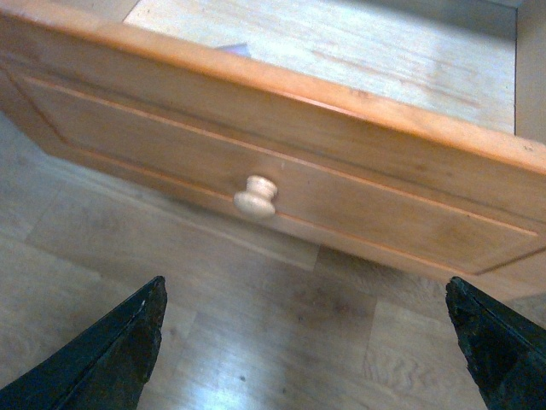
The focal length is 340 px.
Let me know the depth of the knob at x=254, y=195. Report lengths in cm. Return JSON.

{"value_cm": 18.9}

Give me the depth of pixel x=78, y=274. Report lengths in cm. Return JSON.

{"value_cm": 48.8}

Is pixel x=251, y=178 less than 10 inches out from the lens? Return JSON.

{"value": true}

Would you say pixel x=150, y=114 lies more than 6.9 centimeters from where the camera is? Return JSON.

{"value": true}

